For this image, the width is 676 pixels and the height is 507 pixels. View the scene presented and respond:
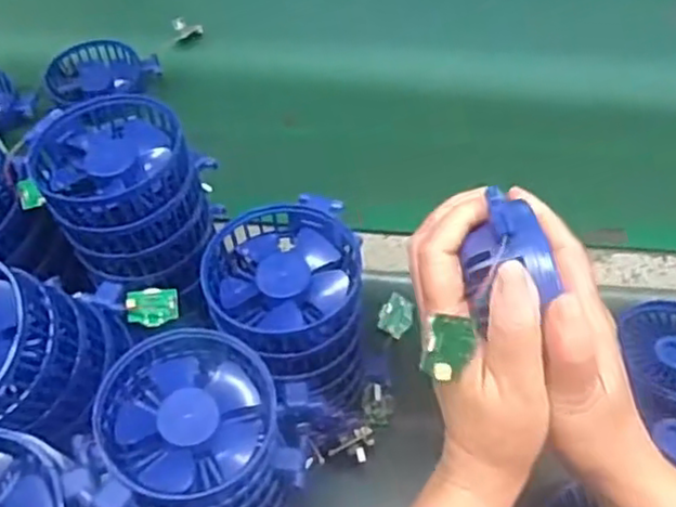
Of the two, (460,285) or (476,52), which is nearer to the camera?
(460,285)

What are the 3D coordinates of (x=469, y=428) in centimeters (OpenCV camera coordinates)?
(6.4, 8.5, 35.1)

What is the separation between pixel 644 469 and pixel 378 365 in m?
0.203

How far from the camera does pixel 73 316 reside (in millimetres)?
409

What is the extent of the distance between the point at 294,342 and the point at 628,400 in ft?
0.569

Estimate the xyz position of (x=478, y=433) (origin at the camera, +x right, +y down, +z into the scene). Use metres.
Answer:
(0.067, 0.087, 0.348)

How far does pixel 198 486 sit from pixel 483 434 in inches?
5.67

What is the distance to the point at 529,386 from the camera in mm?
334

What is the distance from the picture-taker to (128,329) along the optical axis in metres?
0.450

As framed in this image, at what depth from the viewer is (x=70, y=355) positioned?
396 mm

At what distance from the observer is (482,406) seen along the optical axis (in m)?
0.342

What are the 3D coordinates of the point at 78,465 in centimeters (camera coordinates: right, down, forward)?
(-13.0, 10.6, 36.3)

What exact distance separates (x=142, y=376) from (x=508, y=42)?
697 mm

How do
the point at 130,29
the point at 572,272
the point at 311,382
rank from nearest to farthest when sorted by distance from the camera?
the point at 572,272, the point at 311,382, the point at 130,29

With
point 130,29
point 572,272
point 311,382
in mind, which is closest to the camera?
point 572,272

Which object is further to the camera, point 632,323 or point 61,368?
point 632,323

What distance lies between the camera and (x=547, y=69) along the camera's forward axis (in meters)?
0.918

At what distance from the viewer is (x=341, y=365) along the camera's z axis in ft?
1.460

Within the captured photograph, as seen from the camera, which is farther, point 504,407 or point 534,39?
point 534,39

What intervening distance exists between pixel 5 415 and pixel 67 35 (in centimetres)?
61.8

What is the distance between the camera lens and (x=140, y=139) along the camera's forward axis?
1.461ft

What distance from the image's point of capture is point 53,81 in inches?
26.50
